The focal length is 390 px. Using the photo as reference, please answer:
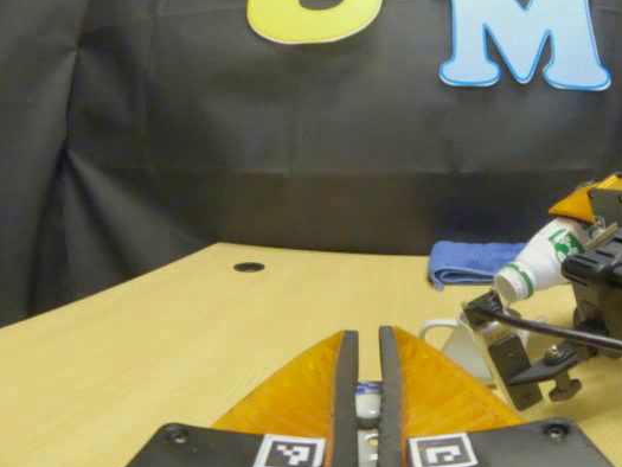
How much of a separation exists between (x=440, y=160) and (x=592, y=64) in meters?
0.427

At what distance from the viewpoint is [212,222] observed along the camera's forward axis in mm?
887

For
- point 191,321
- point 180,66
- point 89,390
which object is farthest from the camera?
point 180,66

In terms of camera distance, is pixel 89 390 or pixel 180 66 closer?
pixel 89 390

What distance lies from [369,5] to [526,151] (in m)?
0.480

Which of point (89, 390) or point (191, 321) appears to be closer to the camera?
point (89, 390)

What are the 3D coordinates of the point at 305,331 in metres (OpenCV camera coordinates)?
(-0.010, 0.139, 0.462)

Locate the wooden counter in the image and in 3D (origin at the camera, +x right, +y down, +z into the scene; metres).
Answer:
(134, 349), at (-0.207, 0.160, 0.394)

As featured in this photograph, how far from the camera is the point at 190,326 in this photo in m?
0.467

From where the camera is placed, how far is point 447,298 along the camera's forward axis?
545 mm

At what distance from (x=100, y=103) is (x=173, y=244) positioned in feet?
1.472

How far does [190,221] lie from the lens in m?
0.895

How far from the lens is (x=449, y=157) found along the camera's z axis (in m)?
0.687

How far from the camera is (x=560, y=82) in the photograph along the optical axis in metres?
0.584

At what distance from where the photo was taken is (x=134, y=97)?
31.30 inches

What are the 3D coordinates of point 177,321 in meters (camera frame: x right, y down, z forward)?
(-0.180, 0.139, 0.478)

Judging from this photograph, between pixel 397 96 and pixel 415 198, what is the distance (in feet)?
0.771

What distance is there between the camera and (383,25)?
655mm
